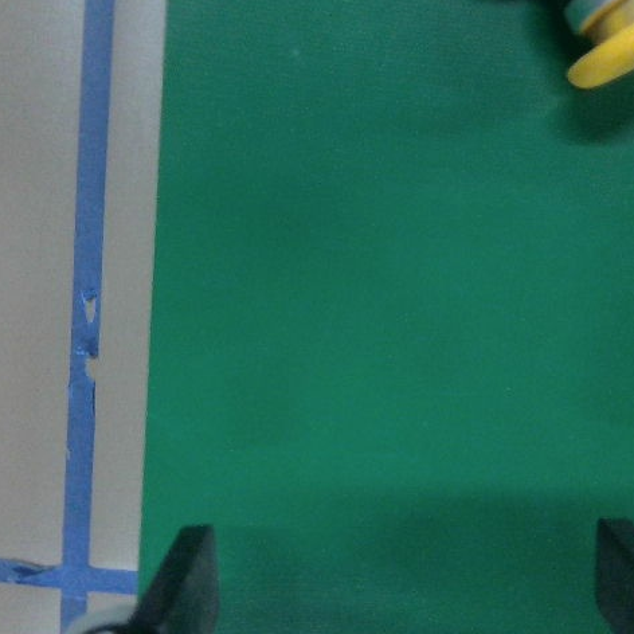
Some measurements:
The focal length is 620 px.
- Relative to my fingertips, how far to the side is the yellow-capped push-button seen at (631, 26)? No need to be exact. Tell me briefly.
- From here, 2 in right.
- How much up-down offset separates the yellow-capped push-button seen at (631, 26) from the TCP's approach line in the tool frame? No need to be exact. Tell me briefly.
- Roughly 5 in up.
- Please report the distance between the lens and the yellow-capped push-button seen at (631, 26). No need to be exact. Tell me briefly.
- Estimated at 5 in.
